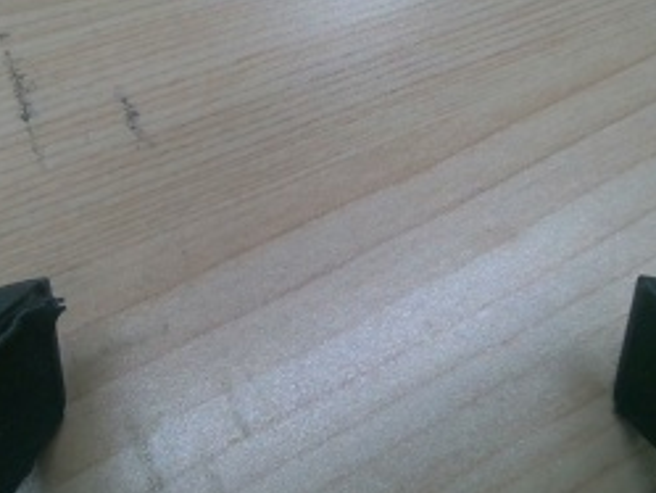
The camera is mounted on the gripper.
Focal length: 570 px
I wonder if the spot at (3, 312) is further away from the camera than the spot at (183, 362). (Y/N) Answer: N
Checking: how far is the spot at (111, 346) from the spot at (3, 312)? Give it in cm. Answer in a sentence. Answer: The vector from the spot at (111, 346) to the spot at (3, 312) has a length of 2.9 cm.
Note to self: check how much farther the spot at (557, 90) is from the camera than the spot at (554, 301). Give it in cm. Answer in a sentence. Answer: Seen from the camera, the spot at (557, 90) lies further off than the spot at (554, 301) by about 2.4 cm.
